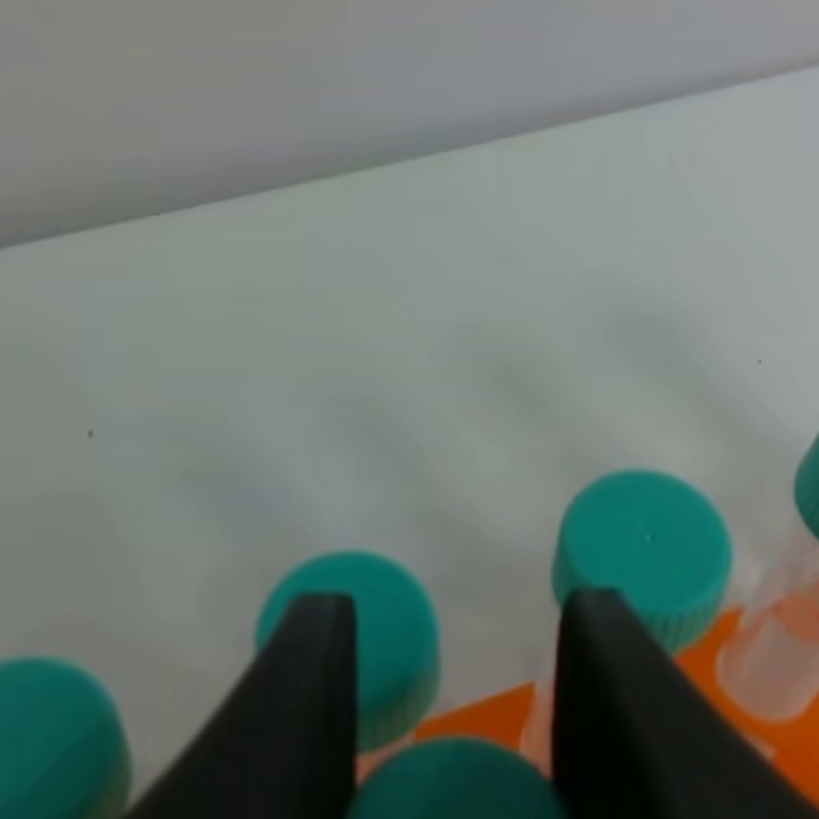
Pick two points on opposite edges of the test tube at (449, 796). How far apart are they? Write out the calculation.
True span ≈ 1.6 cm
Edge pixels: (356, 796), (554, 796)
Apparent span = 554 - 356 = 198 px
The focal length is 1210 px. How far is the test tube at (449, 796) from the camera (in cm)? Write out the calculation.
Depth = focal length * true span / apparent span = 1210 * 1.6 / 198 = 9.8 cm
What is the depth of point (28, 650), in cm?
25.0
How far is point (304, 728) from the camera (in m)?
0.093
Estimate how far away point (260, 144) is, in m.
0.347
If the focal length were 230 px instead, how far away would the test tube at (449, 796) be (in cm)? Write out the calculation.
Depth = focal length * true span / apparent span = 230 * 1.6 / 198 = 1.9 cm
